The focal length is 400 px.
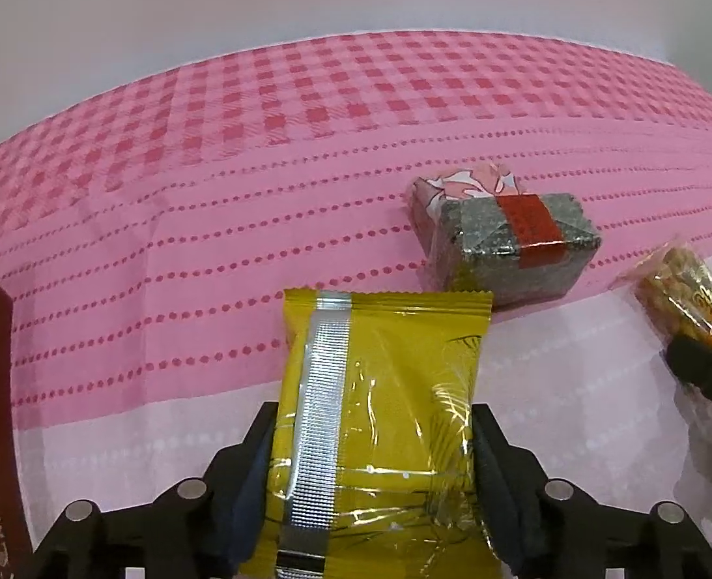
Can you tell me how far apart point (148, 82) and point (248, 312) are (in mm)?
261

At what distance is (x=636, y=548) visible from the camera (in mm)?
54

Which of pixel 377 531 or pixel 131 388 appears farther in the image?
pixel 131 388

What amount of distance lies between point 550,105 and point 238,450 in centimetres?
28.2

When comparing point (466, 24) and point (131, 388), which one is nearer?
point (131, 388)

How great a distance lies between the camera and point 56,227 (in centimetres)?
18.1

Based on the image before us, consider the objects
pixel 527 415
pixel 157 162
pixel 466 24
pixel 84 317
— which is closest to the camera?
pixel 527 415

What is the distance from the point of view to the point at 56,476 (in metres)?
0.11

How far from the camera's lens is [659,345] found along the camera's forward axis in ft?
0.45

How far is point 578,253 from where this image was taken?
127mm

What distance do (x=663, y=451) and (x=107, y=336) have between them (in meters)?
0.23

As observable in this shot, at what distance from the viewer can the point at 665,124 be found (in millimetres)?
249

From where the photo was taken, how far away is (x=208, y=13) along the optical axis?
25.9 cm

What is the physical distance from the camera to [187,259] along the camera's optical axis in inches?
6.40

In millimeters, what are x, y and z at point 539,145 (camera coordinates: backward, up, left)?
(-210, 87, -108)

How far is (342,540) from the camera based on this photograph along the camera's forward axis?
8.6cm

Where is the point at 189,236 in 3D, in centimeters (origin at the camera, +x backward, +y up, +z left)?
(-17.0, 2.5, 7.6)

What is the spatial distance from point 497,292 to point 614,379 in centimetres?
6.0

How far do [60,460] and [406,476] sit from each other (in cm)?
13.0

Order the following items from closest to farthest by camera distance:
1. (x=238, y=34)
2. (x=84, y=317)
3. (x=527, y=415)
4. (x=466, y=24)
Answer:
(x=527, y=415) < (x=84, y=317) < (x=238, y=34) < (x=466, y=24)

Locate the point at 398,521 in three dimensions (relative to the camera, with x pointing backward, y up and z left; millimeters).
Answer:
(-88, -58, -10)

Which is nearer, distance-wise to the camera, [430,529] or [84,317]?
[430,529]

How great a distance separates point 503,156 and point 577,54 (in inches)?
10.02
